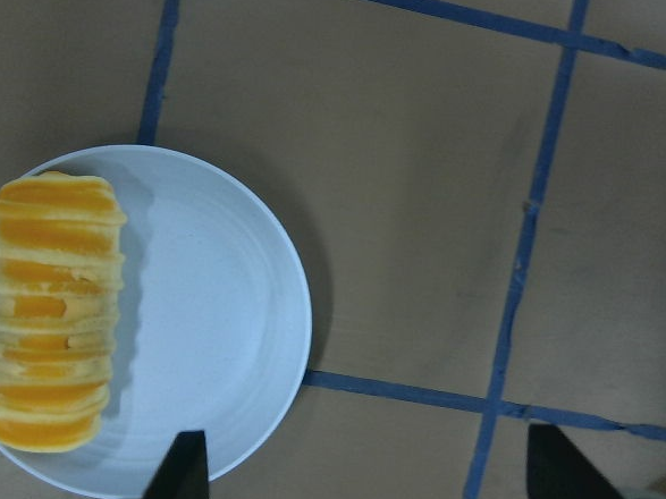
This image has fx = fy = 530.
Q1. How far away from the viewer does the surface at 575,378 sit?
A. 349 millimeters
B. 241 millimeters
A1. A

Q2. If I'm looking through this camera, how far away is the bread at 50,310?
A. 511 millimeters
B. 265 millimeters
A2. B

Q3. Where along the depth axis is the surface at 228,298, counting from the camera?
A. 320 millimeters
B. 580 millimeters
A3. A

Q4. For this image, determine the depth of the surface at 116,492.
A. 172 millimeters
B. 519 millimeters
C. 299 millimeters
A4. C

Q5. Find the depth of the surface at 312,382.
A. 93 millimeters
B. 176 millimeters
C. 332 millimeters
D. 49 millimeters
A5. C

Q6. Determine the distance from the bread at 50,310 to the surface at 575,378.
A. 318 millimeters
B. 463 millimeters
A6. A

